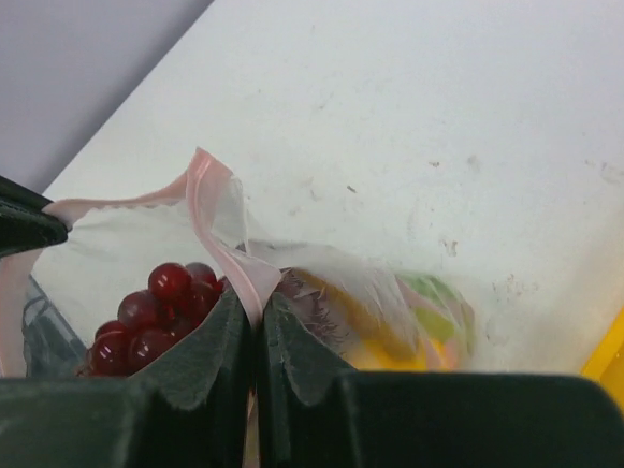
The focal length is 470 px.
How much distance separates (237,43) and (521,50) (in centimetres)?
36.9

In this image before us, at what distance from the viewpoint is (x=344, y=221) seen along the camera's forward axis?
520 mm

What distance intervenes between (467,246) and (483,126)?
139mm

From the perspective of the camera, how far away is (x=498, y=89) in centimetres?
53.3

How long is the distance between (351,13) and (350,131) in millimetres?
187

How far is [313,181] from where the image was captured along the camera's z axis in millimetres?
550

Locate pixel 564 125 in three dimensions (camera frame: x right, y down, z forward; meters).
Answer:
(0.254, -0.110, 0.499)

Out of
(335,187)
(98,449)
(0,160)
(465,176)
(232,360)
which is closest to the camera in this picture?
(98,449)

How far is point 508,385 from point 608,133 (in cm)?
53.8

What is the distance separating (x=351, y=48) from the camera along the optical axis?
2.000 feet

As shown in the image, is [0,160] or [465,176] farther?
[0,160]

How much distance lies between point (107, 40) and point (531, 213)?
0.591m

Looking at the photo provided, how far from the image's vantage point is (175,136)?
63.4 cm

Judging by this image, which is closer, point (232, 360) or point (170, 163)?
point (232, 360)

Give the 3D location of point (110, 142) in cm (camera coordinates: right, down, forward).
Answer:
(-30.0, -13.7, 66.5)

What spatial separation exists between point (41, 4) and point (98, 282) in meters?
0.358

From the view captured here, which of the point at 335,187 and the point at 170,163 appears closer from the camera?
the point at 335,187

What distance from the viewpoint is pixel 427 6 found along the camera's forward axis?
0.603 metres

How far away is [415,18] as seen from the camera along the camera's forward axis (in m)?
0.600

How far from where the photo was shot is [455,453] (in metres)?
0.031

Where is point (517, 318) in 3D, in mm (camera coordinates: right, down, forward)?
(184, 76, 440)

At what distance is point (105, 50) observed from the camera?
0.650 metres

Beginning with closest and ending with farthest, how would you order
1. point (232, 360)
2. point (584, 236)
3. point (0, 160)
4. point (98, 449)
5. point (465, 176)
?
point (98, 449)
point (232, 360)
point (584, 236)
point (465, 176)
point (0, 160)
